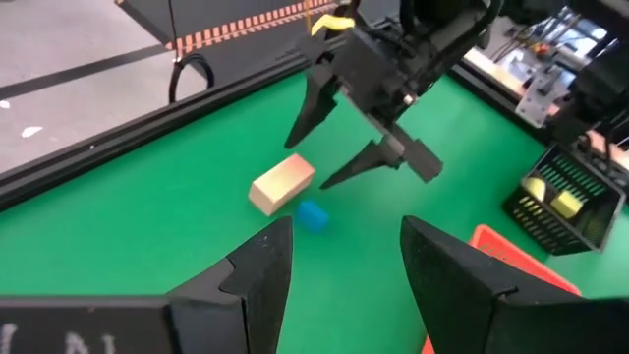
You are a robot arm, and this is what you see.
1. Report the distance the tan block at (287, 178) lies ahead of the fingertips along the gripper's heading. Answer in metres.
0.20
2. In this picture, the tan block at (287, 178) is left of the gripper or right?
left
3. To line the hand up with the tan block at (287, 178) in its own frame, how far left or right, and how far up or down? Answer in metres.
0.04 left; 0.05 down
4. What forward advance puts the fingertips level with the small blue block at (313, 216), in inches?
7
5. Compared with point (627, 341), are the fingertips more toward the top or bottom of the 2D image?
Top
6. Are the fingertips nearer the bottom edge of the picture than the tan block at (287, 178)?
Yes
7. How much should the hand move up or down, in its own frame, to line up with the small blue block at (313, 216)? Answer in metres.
0.08 down
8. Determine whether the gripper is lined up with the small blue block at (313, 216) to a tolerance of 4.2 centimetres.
No
